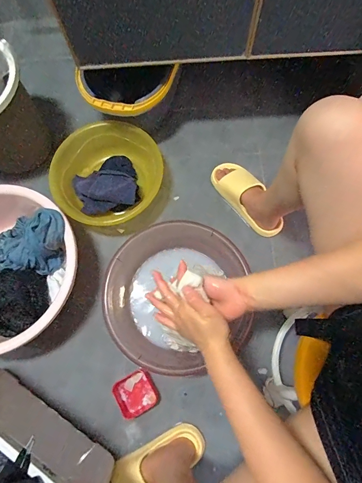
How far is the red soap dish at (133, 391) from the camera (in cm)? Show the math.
Endpoints: (117, 404), (154, 384)
Real size ≈ 10.3 cm
Size in pixels = √((154 − 117)² + (404 − 384)²) = 42 px
Focal length ≈ 300 px
Distance = focal length × real size / size in pixels = 300 × 10.3 / 42 = 73.6 cm
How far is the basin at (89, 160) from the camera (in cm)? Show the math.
Endpoints: (48, 174), (164, 174)
Real size ≈ 32.0 cm
Size in pixels = 164 − 48 = 116 px
Distance = focal length × real size / size in pixels = 300 × 32.0 / 116 = 82.8 cm
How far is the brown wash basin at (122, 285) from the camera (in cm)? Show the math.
Endpoints: (177, 220), (177, 376)
Real size ≈ 38.5 cm
Size in pixels = 376 − 220 = 156 px
Distance = focal length × real size / size in pixels = 300 × 38.5 / 156 = 74.0 cm
